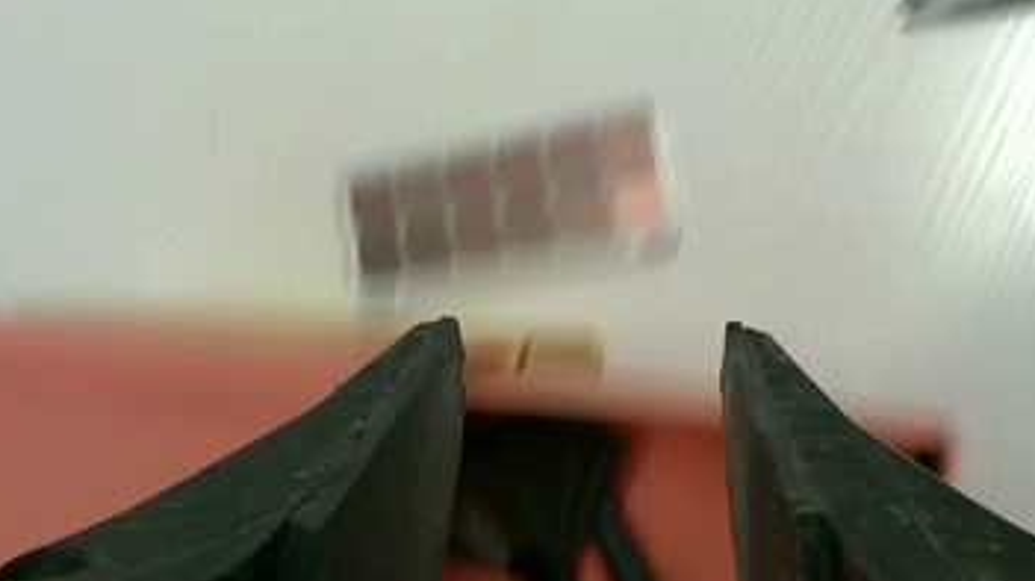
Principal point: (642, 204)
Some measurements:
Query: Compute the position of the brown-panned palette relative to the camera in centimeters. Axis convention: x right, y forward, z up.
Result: -4.9, 42.6, 0.1
